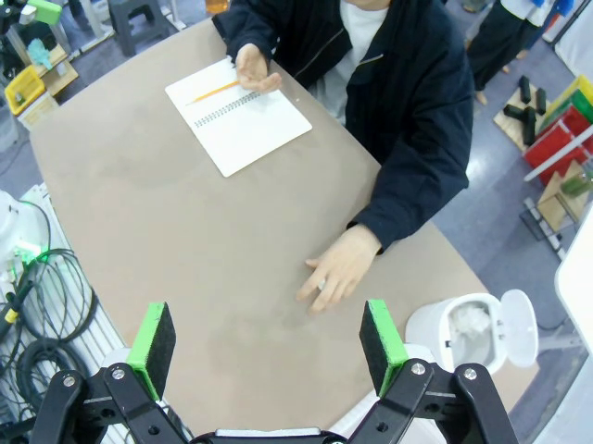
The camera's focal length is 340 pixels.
Operator: Find the real distance, not the image one, between point (486, 378) and point (165, 417).
Robot: about 9.3 cm
Operator: Find the distance between point (498, 211) and point (60, 228).
Robot: about 201.3 cm
Operator: Between point (498, 211) and point (165, 417), which is at greater depth?
Robot: point (498, 211)
Operator: Give me the depth of point (243, 274).
Robot: about 57.7 cm
